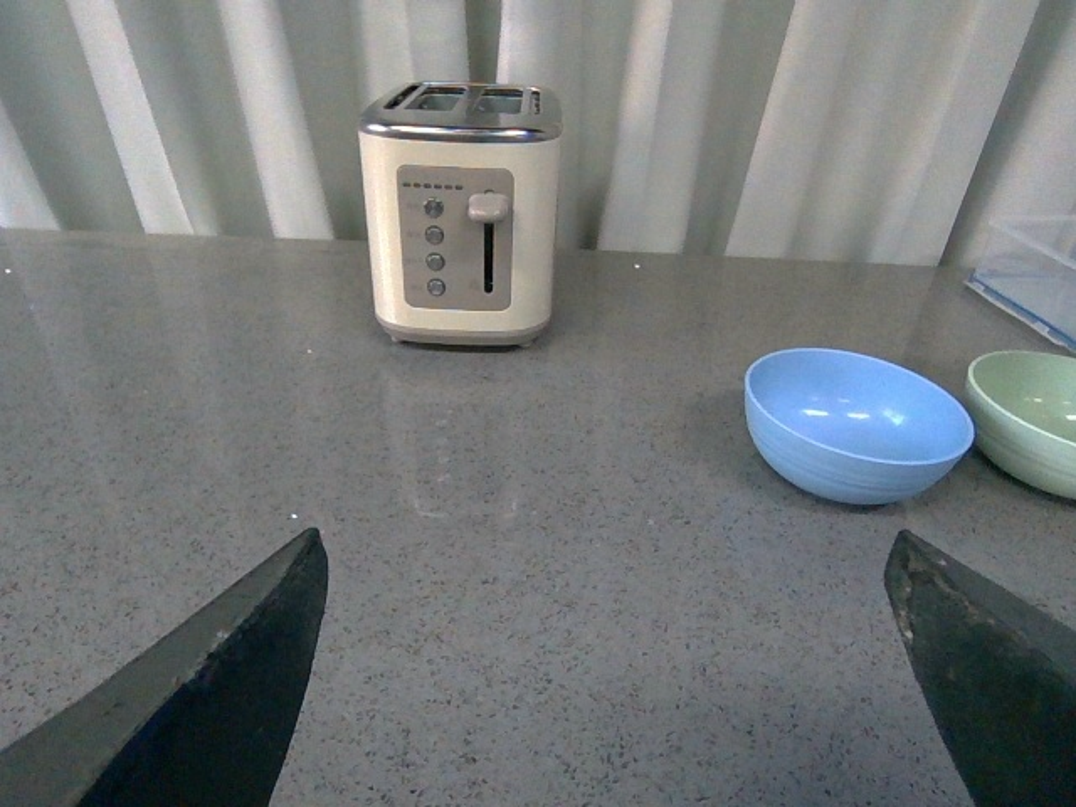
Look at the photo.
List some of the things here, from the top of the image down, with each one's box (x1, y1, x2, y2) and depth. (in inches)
white curtain: [0, 0, 1076, 264]; 28.6 in
cream toaster: [358, 82, 562, 345]; 18.5 in
clear plastic container: [967, 217, 1076, 351]; 26.2 in
blue bowl: [745, 348, 973, 504]; 18.1 in
green bowl: [965, 351, 1076, 499]; 19.1 in

